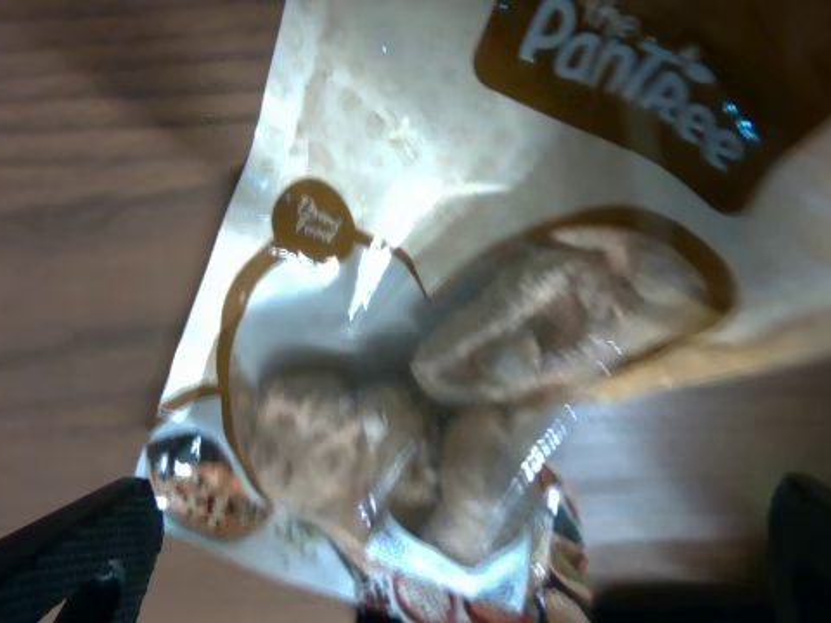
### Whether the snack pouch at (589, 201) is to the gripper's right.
Yes.

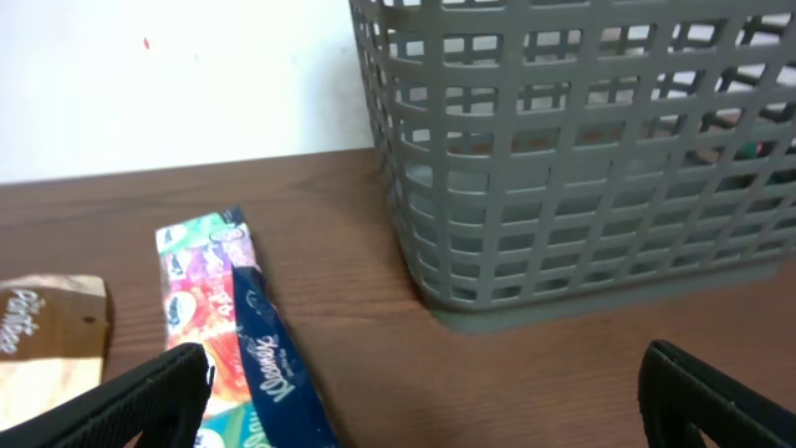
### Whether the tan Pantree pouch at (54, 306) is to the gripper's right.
No.

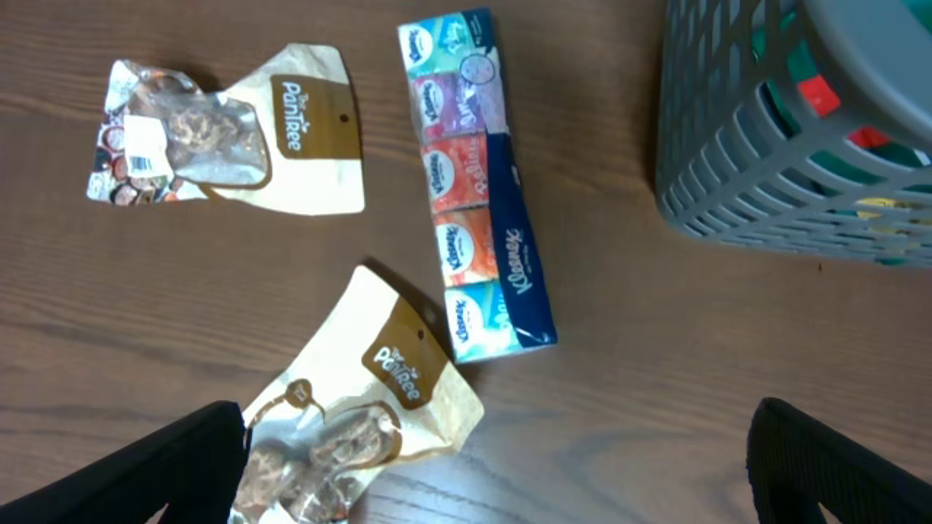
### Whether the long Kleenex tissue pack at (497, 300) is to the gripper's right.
Yes.

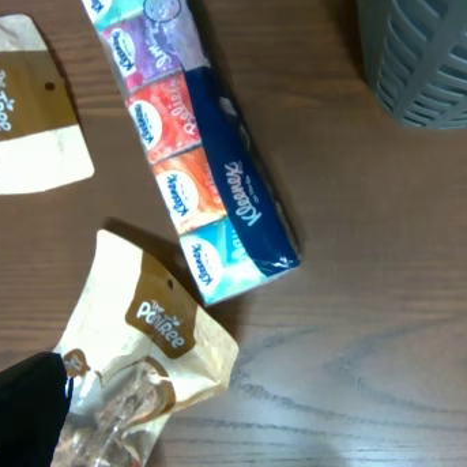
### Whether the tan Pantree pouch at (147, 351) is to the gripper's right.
No.

